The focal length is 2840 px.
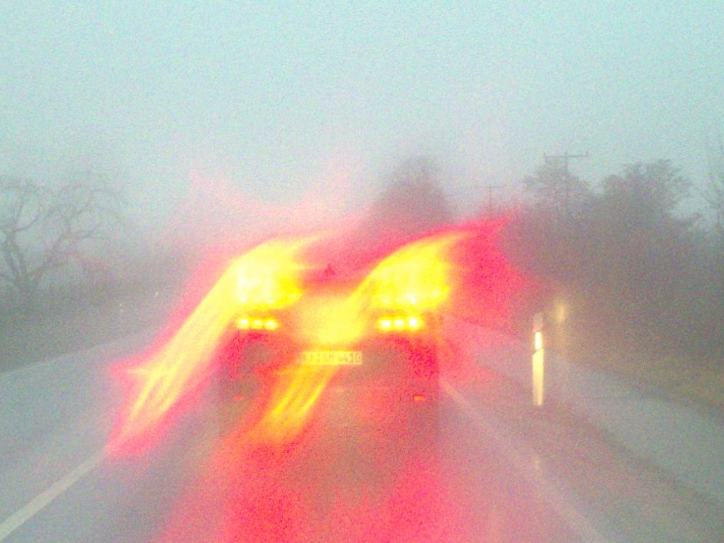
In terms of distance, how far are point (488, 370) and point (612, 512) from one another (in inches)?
140

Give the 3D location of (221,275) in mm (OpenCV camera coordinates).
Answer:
(-1048, 33, 21320)

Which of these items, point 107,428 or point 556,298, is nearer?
point 107,428

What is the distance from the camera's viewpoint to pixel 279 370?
70.1ft

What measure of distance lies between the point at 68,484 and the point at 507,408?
11.5ft

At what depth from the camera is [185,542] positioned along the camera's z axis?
21142 millimetres

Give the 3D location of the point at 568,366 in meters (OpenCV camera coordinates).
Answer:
(2.36, 1.08, 32.51)

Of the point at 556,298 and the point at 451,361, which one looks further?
the point at 556,298

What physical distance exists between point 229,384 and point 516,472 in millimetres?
2254

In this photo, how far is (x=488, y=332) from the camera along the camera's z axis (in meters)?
21.4

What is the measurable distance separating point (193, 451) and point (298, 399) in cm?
88

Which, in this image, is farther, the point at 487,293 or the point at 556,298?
the point at 556,298

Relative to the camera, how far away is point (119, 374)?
21.4m

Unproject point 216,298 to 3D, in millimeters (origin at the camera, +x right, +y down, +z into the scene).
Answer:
(-1103, 207, 21420)

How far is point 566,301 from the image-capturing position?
3250cm

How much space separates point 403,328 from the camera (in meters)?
21.3

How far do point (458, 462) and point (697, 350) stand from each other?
93.7 feet

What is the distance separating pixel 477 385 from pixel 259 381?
1640 millimetres

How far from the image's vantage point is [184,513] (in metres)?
21.3

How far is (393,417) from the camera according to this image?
21360mm

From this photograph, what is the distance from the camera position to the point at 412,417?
69.8 feet
